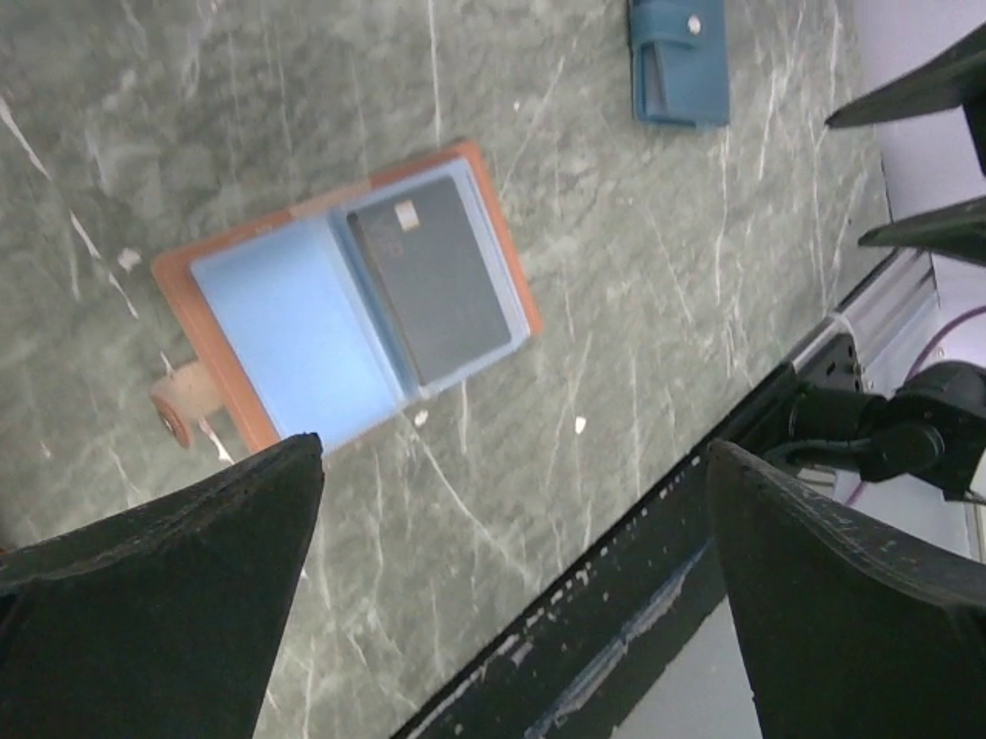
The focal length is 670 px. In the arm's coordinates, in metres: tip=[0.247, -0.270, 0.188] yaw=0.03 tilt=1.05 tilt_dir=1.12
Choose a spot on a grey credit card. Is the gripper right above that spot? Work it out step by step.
Grey credit card: at (412, 230)
Going straight down, the gripper lands at: (276, 409)
Error right in the picture ≈ 0.054 m
Error up in the picture ≈ 0.079 m
Picture right, in the arm's axes = (cos(yaw), sin(yaw)) = (cos(0.03), sin(0.03)) = (1.000, 0.030)
Picture up, in the arm's axes = (-sin(yaw), cos(yaw)) = (-0.030, 1.000)
Move = error right * picture right + error up * picture up = 0.054 * (1.000, 0.030) + 0.079 * (-0.030, 1.000) = (0.052, 0.081) m
Target = tip + move = (0.247, -0.270) + (0.052, 0.081) = (0.299, -0.189) m
Distance to move = sqrt(0.052^2 + 0.081^2) = 0.096 m
Lined up (within 0.02 m)? 0.096 >= 0.02, so no
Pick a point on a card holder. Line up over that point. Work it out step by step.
Card holder: at (674, 53)
Going straight down, the gripper lands at: (276, 409)
Error right in the picture ≈ 0.216 m
Error up in the picture ≈ 0.205 m
Picture right, in the arm's axes = (cos(yaw), sin(yaw)) = (cos(0.03), sin(0.03)) = (1.000, 0.030)
Picture up, in the arm's axes = (-sin(yaw), cos(yaw)) = (-0.030, 1.000)
Move = error right * picture right + error up * picture up = 0.216 * (1.000, 0.030) + 0.205 * (-0.030, 1.000) = (0.210, 0.211) m
Target = tip + move = (0.247, -0.270) + (0.210, 0.211) = (0.457, -0.059) m
Distance to move = sqrt(0.210^2 + 0.211^2) = 0.298 m
Lined up before moving (within 0.02 m)? 0.298 >= 0.02, so no
